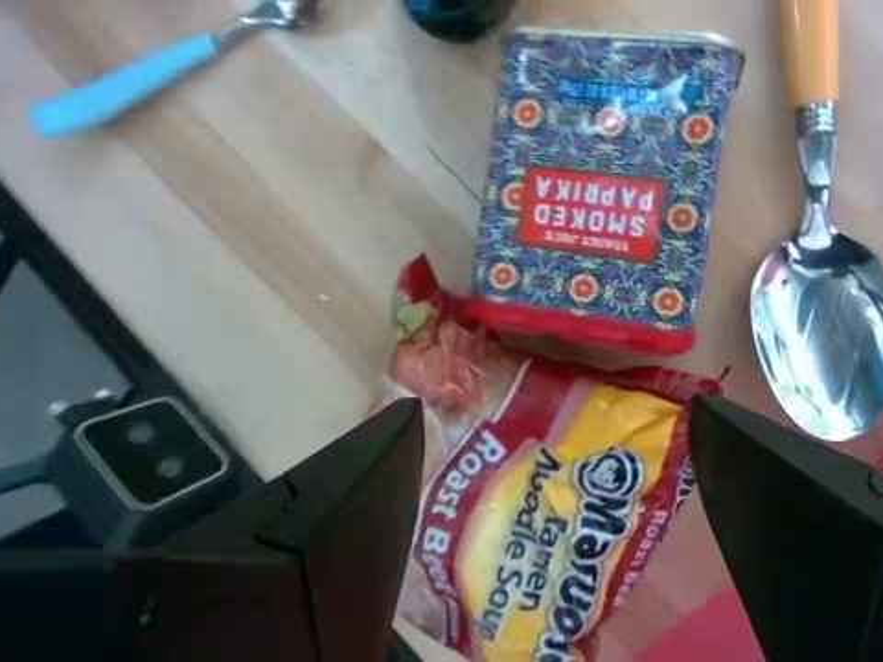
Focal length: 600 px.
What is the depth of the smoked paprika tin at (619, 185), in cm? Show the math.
True size ~ 6.0 cm
Edges: (489, 167), (713, 199)
Size in pixels = sqrt((713 - 489)**2 + (199 - 167)**2) = 226 px
Depth = focal length * true size / size in pixels = 600 * 6.0 / 226 = 15.9 cm
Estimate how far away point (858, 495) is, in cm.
6.8
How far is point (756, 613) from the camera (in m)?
0.084
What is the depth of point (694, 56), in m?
0.148
